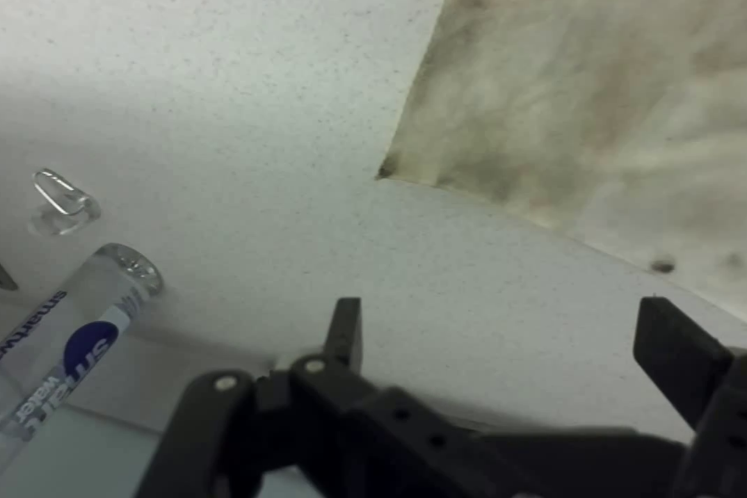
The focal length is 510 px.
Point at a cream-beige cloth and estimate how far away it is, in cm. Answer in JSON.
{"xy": [629, 116], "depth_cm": 28.2}
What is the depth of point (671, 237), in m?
0.326
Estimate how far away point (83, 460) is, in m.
0.579
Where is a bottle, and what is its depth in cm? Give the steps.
Location: (23, 380)
Edge pixels: (4, 339), (67, 394)
Size in pixels = sqrt((67 - 4)^2 + (394 - 339)^2) = 84 px
True size ≈ 6.9 cm
Distance from the camera = focal length * true size / size in pixels = 510 * 6.9 / 84 = 41.9 cm
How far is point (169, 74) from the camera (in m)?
0.363
